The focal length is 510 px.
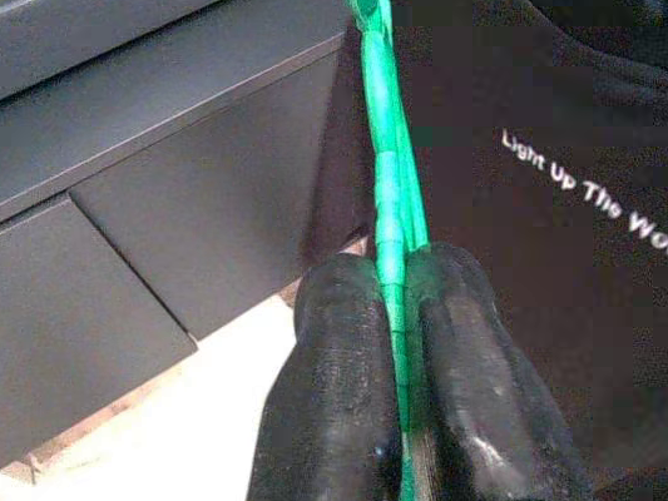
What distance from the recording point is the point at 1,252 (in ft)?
1.556

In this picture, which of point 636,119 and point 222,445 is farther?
point 222,445

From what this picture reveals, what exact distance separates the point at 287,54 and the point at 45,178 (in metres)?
0.256

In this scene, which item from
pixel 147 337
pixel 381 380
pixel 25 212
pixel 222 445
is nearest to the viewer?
pixel 381 380

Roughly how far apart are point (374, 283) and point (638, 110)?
18.8 cm

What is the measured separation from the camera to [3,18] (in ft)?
1.727

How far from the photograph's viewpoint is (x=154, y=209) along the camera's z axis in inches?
21.14

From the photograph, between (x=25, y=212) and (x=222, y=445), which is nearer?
(x=25, y=212)

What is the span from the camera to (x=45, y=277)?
512 millimetres

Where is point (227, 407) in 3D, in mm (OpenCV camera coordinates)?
(-188, 279, 915)

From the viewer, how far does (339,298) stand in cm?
7.3

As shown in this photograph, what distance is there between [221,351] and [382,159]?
92.8 cm

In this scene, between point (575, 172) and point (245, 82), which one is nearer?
point (575, 172)

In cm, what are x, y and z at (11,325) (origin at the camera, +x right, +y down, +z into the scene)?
(-32.6, 7.6, 53.0)

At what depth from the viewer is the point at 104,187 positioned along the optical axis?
49.7 cm

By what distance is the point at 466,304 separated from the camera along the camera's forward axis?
0.229ft

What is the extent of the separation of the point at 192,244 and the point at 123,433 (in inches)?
20.01

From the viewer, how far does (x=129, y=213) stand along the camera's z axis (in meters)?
0.525

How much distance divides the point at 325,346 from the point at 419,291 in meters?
0.022

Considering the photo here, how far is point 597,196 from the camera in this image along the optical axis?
25.4 centimetres

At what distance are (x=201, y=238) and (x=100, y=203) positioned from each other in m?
0.125

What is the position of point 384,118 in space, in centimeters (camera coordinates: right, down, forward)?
(1.1, -2.9, 11.1)

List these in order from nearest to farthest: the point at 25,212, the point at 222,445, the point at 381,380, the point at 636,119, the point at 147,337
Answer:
the point at 381,380, the point at 636,119, the point at 25,212, the point at 147,337, the point at 222,445
